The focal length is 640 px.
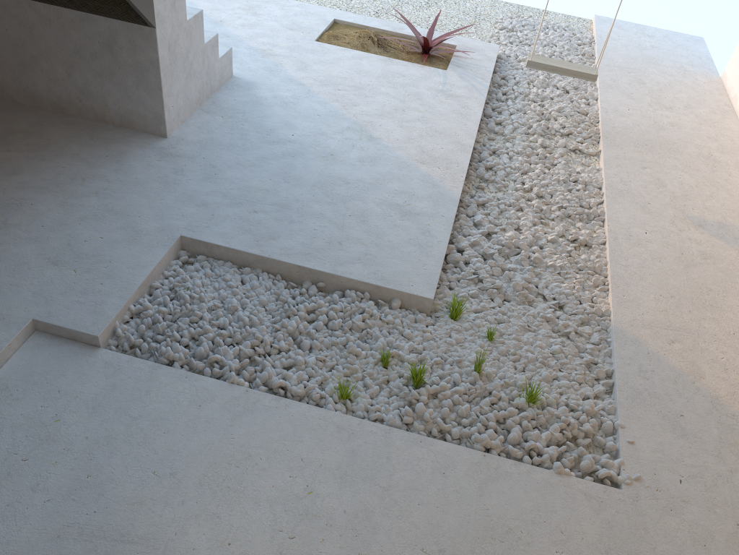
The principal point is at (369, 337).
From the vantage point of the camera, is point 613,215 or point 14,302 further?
point 613,215

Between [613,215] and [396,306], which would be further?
[613,215]

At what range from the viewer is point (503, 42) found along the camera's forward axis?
5.53 m

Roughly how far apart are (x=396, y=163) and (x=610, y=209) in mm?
1270

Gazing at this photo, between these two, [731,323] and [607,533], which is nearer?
[607,533]

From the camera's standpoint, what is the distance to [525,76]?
5015 millimetres

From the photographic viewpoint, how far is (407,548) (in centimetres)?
203

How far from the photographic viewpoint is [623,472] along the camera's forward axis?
2.35 meters

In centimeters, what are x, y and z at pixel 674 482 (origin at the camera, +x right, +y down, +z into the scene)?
(112, 53, 235)

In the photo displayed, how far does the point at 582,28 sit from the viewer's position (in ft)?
20.2

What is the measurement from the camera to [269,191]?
3272 millimetres

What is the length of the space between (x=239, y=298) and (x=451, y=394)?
39.9 inches

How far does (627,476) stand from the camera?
91.6 inches

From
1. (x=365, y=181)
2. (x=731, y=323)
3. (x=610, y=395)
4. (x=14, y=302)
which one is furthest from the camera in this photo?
(x=365, y=181)

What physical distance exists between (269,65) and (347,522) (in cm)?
343

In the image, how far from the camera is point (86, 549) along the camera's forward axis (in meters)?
1.90

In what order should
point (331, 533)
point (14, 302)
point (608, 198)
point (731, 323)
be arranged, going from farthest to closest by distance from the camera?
point (608, 198) → point (731, 323) → point (14, 302) → point (331, 533)

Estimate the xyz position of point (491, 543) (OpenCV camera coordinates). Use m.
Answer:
(0.40, 0.67, 2.08)

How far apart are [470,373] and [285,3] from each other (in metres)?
4.10

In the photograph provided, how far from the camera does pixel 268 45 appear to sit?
15.2ft

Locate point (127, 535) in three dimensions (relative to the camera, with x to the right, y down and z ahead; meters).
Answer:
(-0.74, 0.60, 1.94)

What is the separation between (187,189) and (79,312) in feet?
3.18

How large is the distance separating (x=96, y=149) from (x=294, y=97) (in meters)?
1.31
